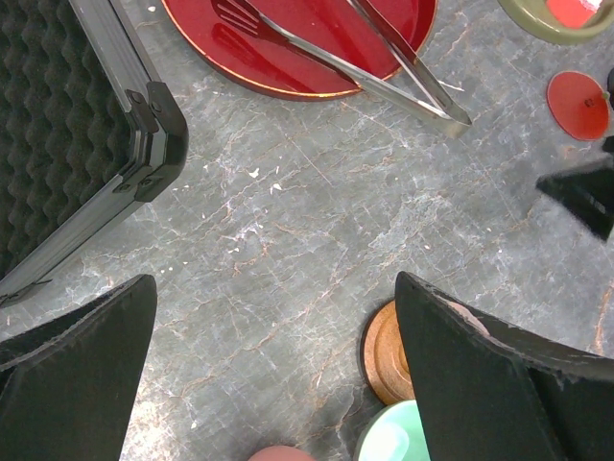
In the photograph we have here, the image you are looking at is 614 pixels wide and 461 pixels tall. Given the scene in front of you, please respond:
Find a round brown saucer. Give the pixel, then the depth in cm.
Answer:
(389, 346), 37.7 cm

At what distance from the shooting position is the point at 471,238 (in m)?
0.43

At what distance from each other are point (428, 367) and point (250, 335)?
0.26m

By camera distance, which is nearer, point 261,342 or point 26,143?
point 26,143

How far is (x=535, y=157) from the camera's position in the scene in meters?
0.47

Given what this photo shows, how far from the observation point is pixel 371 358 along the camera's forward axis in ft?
1.22

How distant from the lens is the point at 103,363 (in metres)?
0.10

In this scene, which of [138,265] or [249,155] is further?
[249,155]

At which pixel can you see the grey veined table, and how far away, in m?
(297, 221), 0.395 m

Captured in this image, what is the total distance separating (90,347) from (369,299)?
12.64 inches

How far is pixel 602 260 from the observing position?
459mm

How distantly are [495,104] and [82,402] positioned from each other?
498 millimetres

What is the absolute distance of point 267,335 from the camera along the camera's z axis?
36.5cm

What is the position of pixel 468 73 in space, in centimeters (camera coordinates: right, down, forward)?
(18.0, -17.6, 47.7)

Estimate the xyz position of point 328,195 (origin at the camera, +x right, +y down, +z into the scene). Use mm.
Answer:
(20, -34, 407)

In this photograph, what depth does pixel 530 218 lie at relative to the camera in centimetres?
45.1

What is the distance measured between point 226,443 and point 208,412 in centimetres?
2.9

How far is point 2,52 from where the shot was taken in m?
0.26

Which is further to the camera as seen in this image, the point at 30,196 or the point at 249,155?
the point at 249,155
